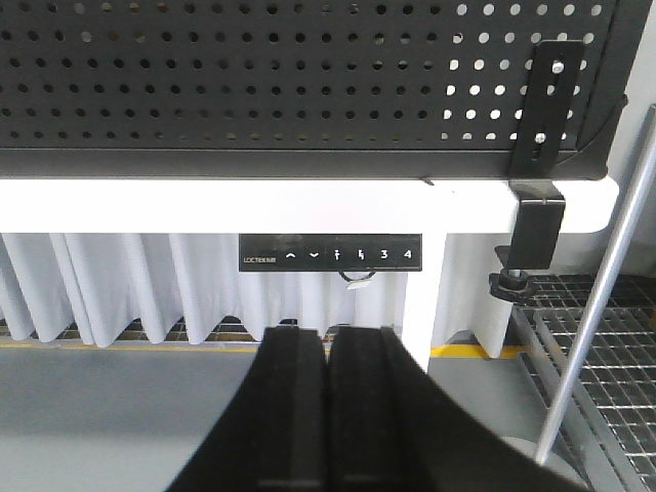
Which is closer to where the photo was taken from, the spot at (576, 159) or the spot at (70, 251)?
The nearer one is the spot at (576, 159).
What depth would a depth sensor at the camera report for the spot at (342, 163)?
Looks like 35.4 cm.
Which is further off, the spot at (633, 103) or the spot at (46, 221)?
The spot at (633, 103), it's more distant.
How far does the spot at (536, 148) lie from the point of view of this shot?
That's 34.2 cm.
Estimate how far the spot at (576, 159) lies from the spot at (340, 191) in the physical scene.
approx 16.4 cm
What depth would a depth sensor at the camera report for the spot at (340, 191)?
It's about 35.6 cm away.
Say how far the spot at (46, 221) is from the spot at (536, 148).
That's roughly 33.5 cm.
